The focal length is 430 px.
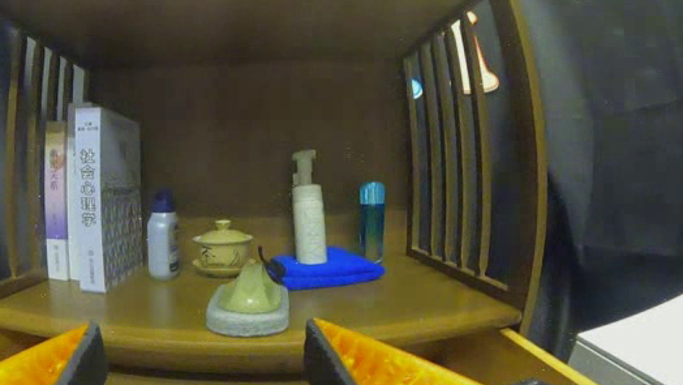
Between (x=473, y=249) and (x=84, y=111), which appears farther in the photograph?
(x=473, y=249)

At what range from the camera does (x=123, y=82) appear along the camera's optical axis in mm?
608

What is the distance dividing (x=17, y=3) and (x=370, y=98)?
0.54 meters

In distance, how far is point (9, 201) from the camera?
1.200 ft

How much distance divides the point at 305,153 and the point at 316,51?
0.600 ft

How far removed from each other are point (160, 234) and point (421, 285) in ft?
1.10

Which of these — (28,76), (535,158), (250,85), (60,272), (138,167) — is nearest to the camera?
(535,158)

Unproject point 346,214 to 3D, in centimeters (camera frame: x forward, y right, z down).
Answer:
(69.2, 0.9, 4.1)

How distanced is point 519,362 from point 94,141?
51.8 centimetres

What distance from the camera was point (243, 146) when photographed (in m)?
0.65

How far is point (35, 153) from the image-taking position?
41.6 cm

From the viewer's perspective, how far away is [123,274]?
19.28 inches

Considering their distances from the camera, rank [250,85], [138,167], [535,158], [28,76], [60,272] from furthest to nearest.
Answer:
[250,85] → [138,167] → [60,272] → [28,76] → [535,158]

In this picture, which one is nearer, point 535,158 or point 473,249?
point 535,158

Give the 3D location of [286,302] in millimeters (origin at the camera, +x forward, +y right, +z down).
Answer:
(397, -47, 120)

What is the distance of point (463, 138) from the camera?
50.5cm

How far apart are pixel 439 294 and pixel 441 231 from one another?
143 millimetres

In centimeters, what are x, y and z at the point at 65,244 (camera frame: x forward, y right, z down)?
(44.4, -33.1, 8.4)

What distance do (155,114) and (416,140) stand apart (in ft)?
1.38

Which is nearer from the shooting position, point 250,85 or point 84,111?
point 84,111

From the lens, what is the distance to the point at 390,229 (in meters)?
0.71

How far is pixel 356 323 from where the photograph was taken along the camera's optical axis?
0.40 meters

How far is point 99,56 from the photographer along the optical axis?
526mm
